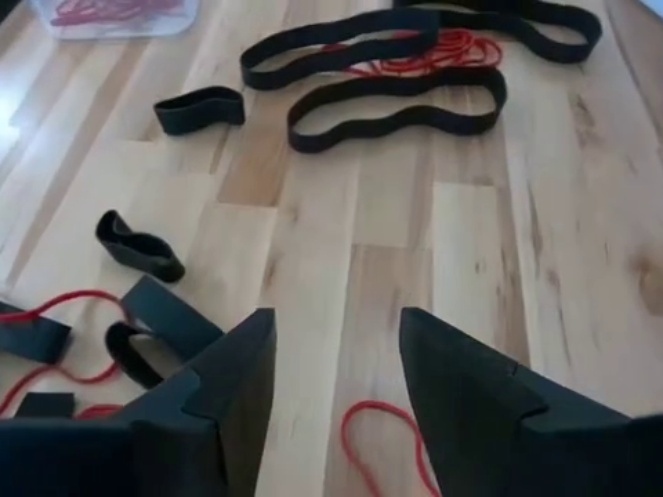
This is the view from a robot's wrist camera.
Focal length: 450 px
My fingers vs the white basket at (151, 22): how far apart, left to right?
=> 13.1 cm left to line up with the white basket at (151, 22).
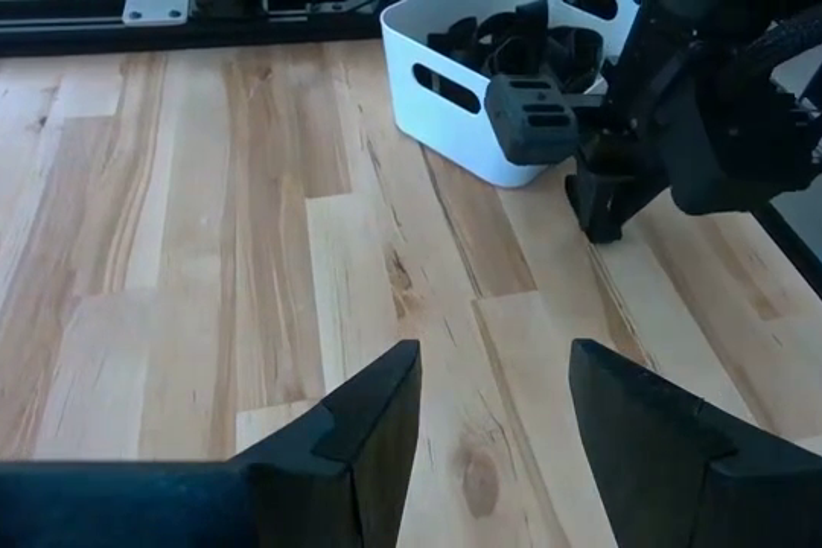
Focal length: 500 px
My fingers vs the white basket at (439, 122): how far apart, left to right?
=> 2.4 cm left to line up with the white basket at (439, 122).
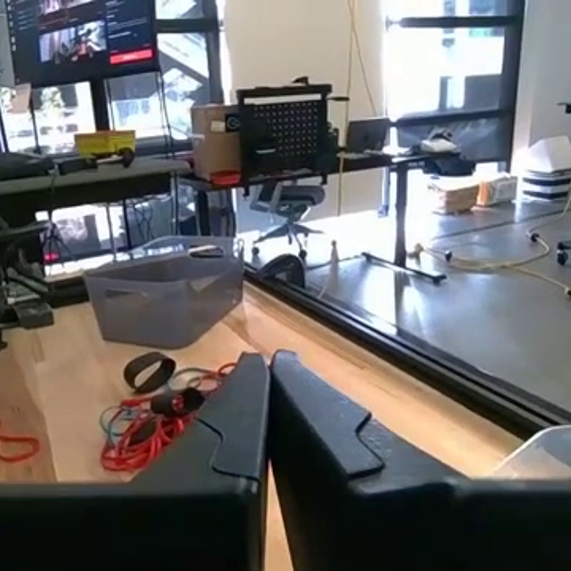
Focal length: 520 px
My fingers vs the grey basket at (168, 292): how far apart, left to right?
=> 6.9 cm left to line up with the grey basket at (168, 292).
